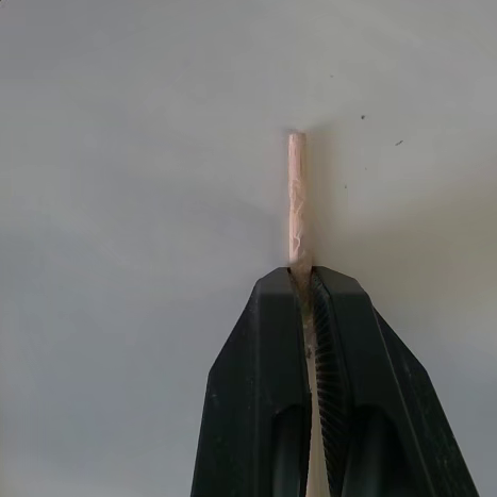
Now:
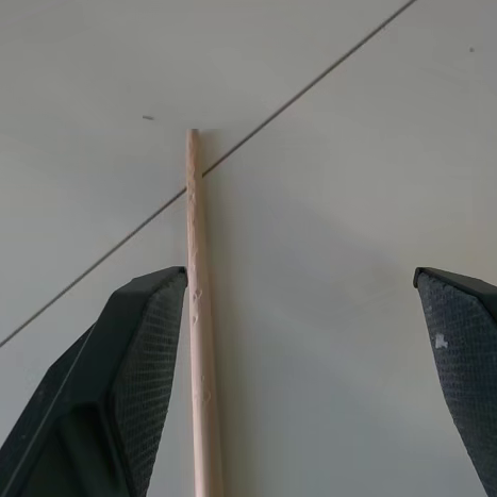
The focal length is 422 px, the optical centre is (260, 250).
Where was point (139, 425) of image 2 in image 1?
on the gripper
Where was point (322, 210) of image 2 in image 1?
[39, 221]
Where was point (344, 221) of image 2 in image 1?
[70, 234]
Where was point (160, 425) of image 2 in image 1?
on the gripper
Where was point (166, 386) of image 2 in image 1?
on the gripper
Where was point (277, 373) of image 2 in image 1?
[17, 448]
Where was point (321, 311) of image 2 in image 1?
[57, 364]
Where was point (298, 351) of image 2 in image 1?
[37, 418]
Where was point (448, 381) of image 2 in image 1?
on the gripper
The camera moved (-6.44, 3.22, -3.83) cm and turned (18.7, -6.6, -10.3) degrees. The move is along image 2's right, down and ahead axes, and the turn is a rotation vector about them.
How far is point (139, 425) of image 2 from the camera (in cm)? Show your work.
Same point in image 1: it moves with the camera, so can't triangulate
Depth ≈ 7.0 cm
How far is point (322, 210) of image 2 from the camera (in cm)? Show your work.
Same point in image 1: (39, 221)
Lens distortion: small
With the camera's turn undone = (39, 221) rotated by (-18.7, 6.6, 10.3) degrees = (91, 324)
Shift in x = 91 − 322 = -231 px
Pixels from centre = 91 − 260 = -169 px
Depth = (focal length × move right − pixels from centre × move ahead) / shift = (422 × (-6.44) − (-169) × (-3.83)) / (-231) = (-2717.68 − 647.27) / (-231) = -3364.95 / (-231) = 14.6 cm
